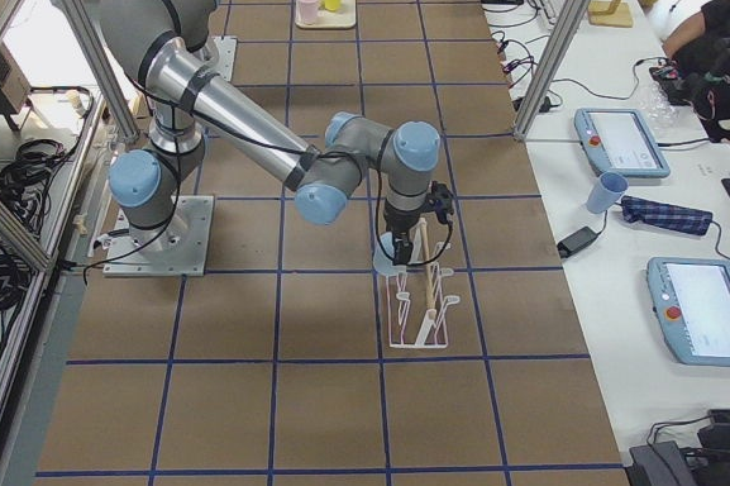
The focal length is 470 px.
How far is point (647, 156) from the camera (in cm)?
143.0
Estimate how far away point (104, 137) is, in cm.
253.4
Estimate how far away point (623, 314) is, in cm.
120.3
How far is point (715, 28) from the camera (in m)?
1.848
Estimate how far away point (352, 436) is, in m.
0.981
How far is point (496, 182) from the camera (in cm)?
132.6
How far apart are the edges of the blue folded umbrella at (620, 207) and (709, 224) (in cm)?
24.0
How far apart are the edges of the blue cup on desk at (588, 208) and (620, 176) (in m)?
0.120
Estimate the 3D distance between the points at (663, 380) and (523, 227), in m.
0.493
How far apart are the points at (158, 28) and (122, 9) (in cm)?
5.4
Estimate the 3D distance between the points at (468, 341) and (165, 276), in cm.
75.8
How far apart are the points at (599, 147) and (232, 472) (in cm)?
141.2
